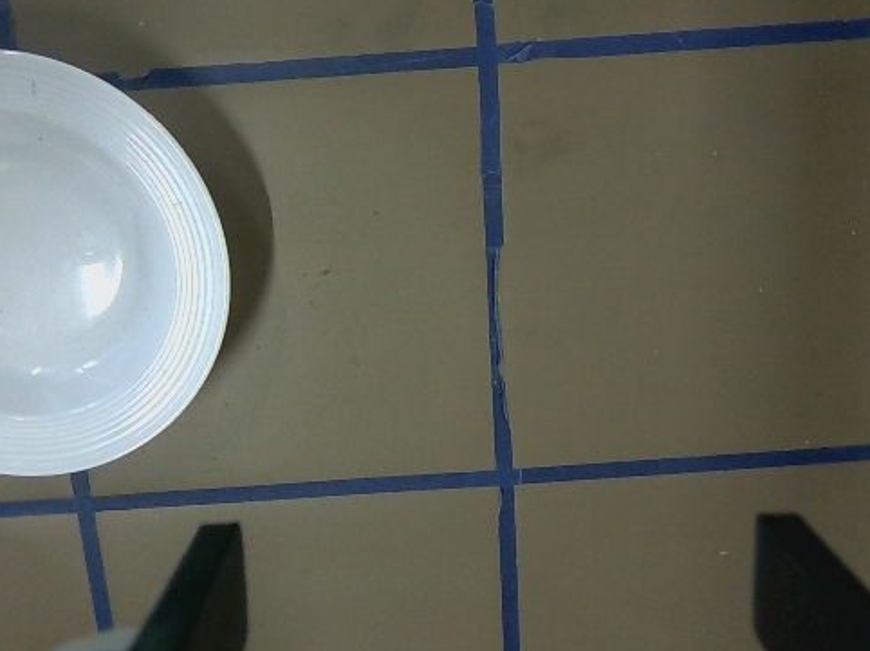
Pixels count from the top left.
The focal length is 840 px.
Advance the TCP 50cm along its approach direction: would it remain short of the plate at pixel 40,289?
No.
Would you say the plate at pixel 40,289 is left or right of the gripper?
Left for the plate at pixel 40,289.
